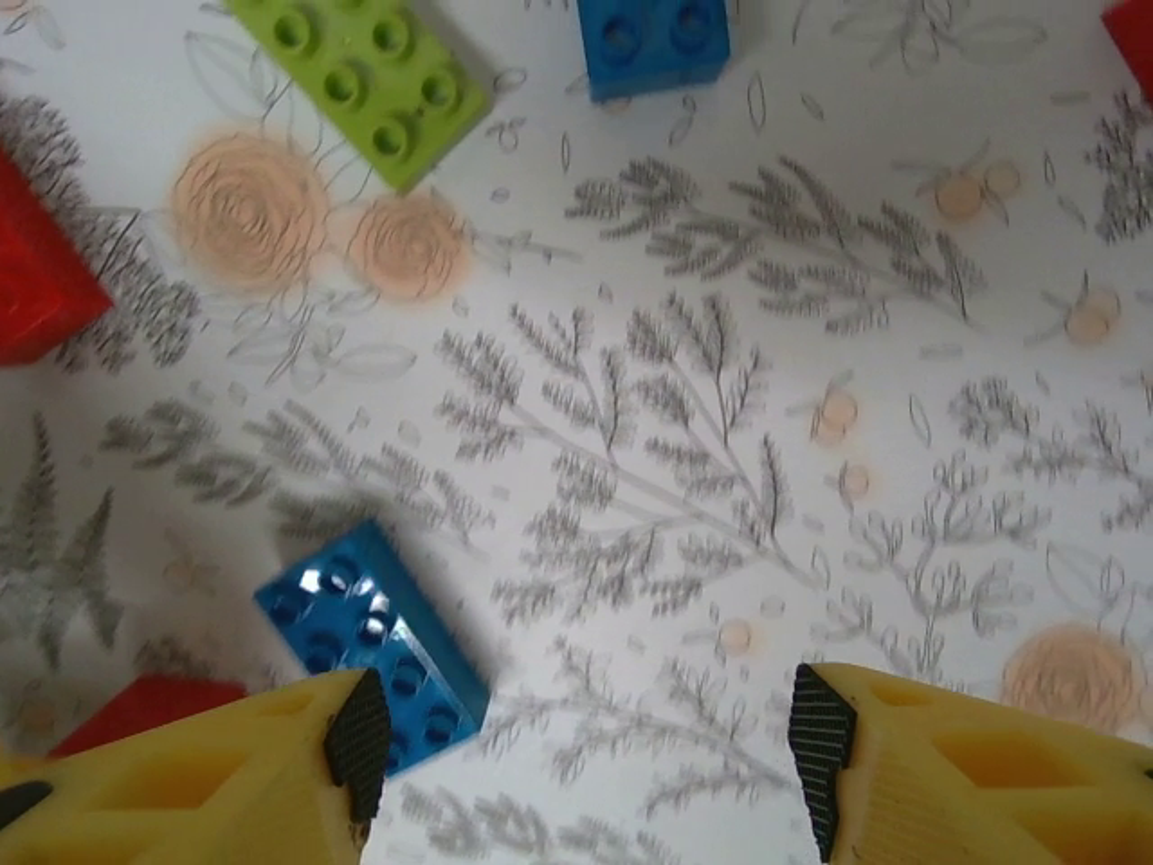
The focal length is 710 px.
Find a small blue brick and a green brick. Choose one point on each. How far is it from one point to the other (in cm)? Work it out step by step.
Small blue brick: at (656, 40), depth ≈ 15.3 cm
Green brick: at (361, 83), depth ≈ 16.2 cm
Offset in the image plane ≈ 6.8 cm
Depth offset = 16.2 - 15.3 = 0.9 cm
Straight-line distance = √(offset in the image plane² + depth offset²) = √(6.8² + 0.9²) = 6.9 cm
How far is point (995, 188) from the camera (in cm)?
17.4
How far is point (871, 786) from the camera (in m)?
0.07
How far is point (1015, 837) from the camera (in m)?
0.06
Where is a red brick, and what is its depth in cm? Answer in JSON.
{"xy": [36, 273], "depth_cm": 16.6}
